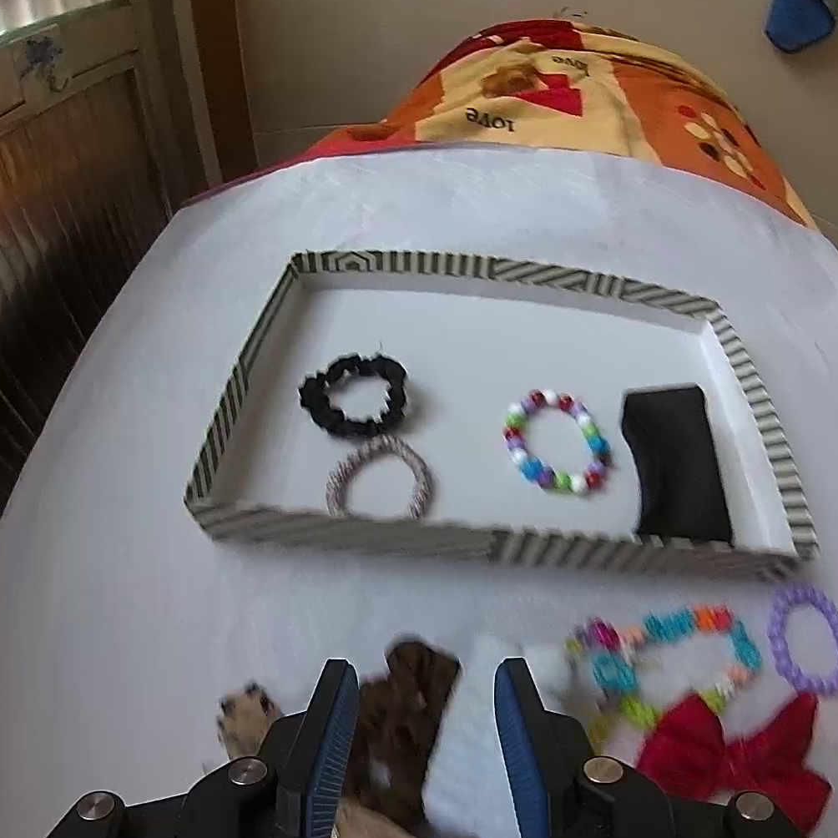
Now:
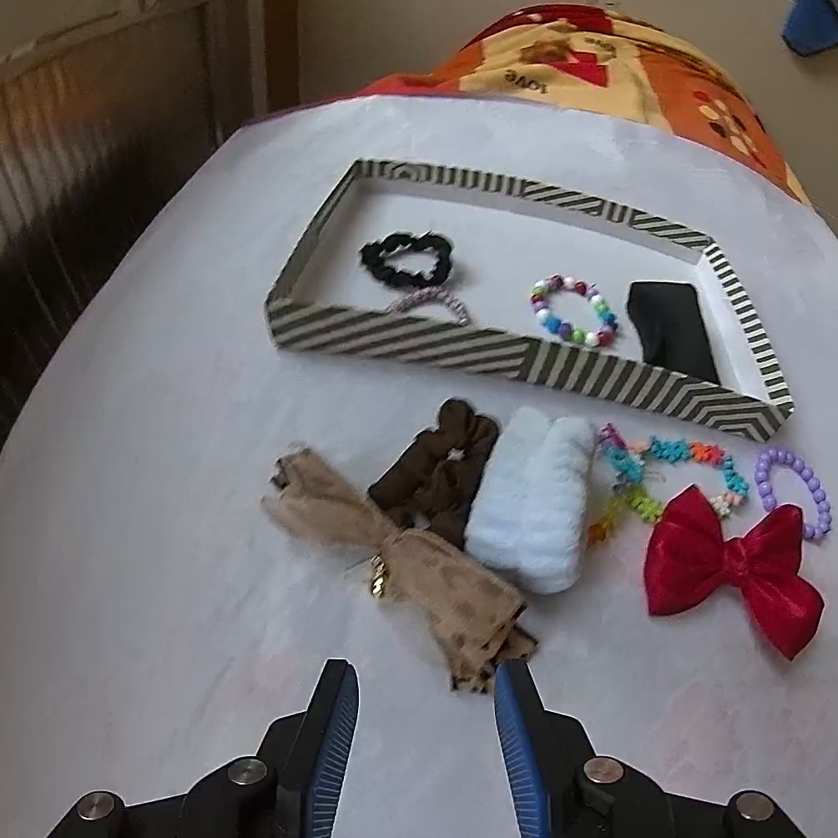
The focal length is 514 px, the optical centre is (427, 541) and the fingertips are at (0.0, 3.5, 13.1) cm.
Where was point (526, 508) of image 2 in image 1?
[487, 783]
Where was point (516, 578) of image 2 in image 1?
out of view
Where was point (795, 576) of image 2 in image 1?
[801, 767]
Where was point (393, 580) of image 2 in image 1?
out of view
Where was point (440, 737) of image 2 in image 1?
out of view
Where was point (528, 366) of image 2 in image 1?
[500, 550]
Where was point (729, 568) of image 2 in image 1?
[729, 775]
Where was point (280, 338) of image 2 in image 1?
[213, 531]
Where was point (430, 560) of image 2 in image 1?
out of view
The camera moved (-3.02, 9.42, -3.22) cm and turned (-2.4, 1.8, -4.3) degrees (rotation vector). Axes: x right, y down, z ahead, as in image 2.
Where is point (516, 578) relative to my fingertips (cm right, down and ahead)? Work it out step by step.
Match in image 1: out of view, so can't triangulate
Depth ~ 21.1 cm
Right of the camera = (x - centre x) * depth / focal length = (516 - 427) * 21.1 / 514 = 3.7 cm
Down from the camera = (y - centre y) * depth / focal length = (578 - 541) * 21.1 / 514 = 1.5 cm
Offset = (right, down, depth) - fingertips = (3.7, 1.5, 21.1) - (0.0, 3.5, 13.1) = (3.7, -2.0, 8.0) cm
Would the fingertips close on that exact spot? no
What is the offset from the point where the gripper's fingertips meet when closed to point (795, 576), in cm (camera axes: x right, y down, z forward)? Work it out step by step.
Match in image 1: (801, 767)
Lens distortion: too large to triangulate
Depth ~ 21.9 cm
Right of the camera ~ 19.3 cm
Down from the camera ~ 1.8 cm
Offset = (right, down, depth) - fingertips = (19.3, 1.8, 21.9) - (0.0, 3.5, 13.1) = (19.3, -1.7, 8.8) cm
Would the fingertips close on that exact spot? no
